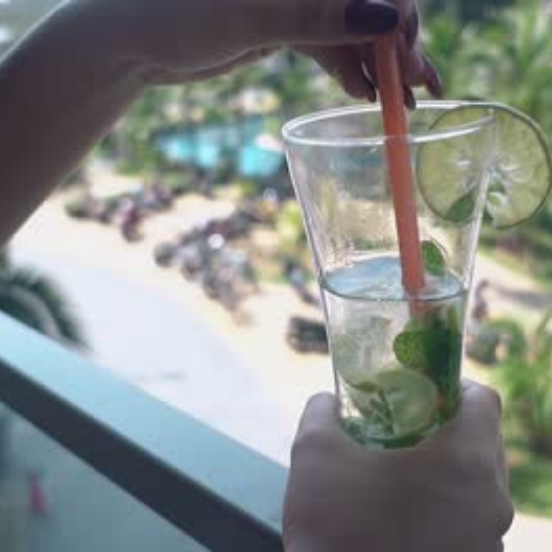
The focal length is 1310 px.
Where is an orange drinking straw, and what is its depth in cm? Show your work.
Location: (400, 166)
Opposite edges: (383, 36), (415, 295)
Apparent size = √((415 − 383)² + (295 − 36)²) = 261 px
Real size ≈ 10.1 cm
Distance = focal length × real size ÷ apparent size = 1310 × 10.1 ÷ 261 = 50.7 cm
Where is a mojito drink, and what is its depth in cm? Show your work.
Location: (371, 262)
Opposite edges: (375, 446), (433, 103)
Apparent size = √((433 − 375)² + (446 − 103)²) = 348 px
Real size ≈ 14.0 cm
Distance = focal length × real size ÷ apparent size = 1310 × 14.0 ÷ 348 = 52.7 cm
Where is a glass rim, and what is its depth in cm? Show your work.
Location: (377, 136)
Opposite edges: (281, 132), (492, 120)
Apparent size = √((492 − 281)² + (132 − 120)²) = 211 px
Real size ≈ 8.5 cm
Distance = focal length × real size ÷ apparent size = 1310 × 8.5 ÷ 211 = 52.8 cm
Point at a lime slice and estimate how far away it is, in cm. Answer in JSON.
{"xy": [481, 162], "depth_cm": 52.0}
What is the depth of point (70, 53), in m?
0.570
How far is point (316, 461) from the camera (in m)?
0.525
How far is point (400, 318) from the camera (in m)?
0.520
